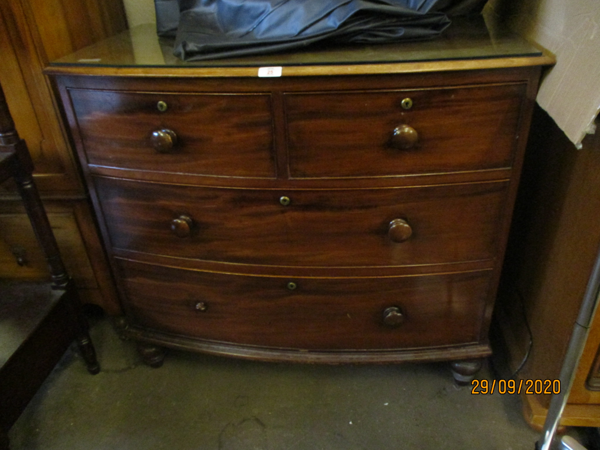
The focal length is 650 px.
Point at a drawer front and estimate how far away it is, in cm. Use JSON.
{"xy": [305, 222], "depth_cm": 153.7}
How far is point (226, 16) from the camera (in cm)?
157.2
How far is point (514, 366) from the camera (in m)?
1.79
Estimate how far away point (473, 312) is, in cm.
166.9
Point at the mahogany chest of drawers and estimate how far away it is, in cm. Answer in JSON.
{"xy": [306, 202], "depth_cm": 150.7}
